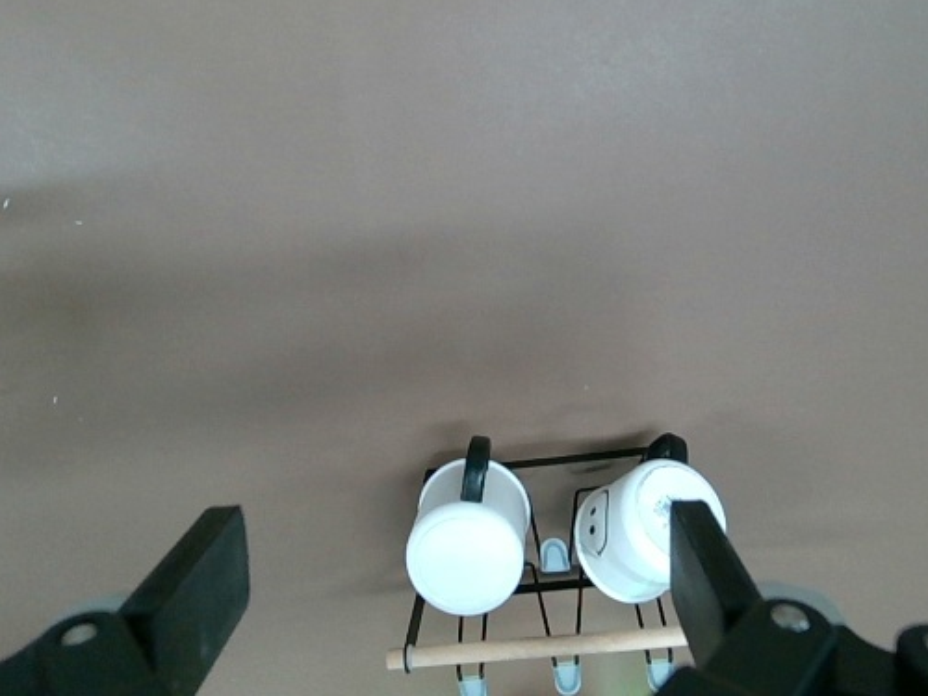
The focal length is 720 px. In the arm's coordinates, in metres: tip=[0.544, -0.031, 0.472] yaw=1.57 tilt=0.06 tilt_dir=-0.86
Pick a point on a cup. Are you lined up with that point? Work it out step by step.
Cup: at (468, 537)
Spot straight below the gripper: (513, 239)
Offset right in the image ≈ -0.033 m
Offset up in the image ≈ -0.205 m
Image right, in the arm's axes = (cos(yaw), sin(yaw)) = (cos(1.57), sin(1.57)) = (0.001, 1.000)
Image up, in the arm's axes = (-sin(yaw), cos(yaw)) = (-1.000, 0.001)
Move = offset right × image right + offset up × image up = -0.033 × (0.001, 1.000) + (-0.205) × (-1.000, 0.001) = (0.205, -0.033) m
Target = tip + move = (0.544, -0.031) + (0.205, -0.033) = (0.749, -0.064) m
Distance to move = √(0.205² + (-0.033)²) = 0.208 m
Lined up (within 0.02 m)? 0.208 ≥ 0.02, so no
